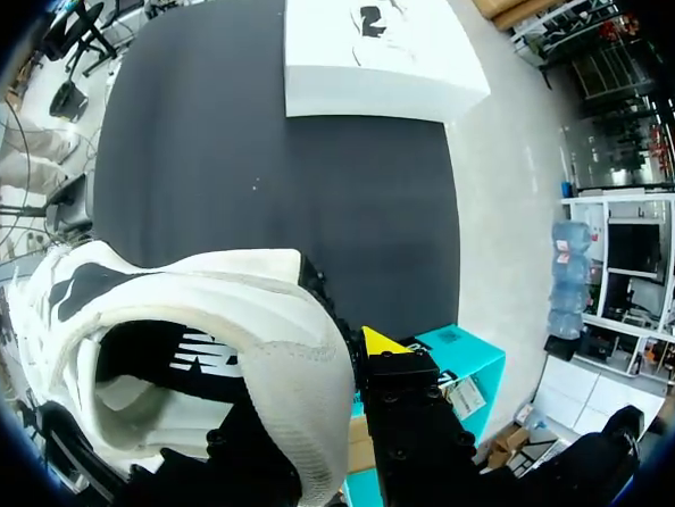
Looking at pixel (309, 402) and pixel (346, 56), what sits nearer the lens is pixel (309, 402).
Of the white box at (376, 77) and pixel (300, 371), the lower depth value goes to pixel (300, 371).
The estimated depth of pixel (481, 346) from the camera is 0.326 m.
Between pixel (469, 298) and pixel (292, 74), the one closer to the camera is pixel (292, 74).
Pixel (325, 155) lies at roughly 0.358 m from the camera.
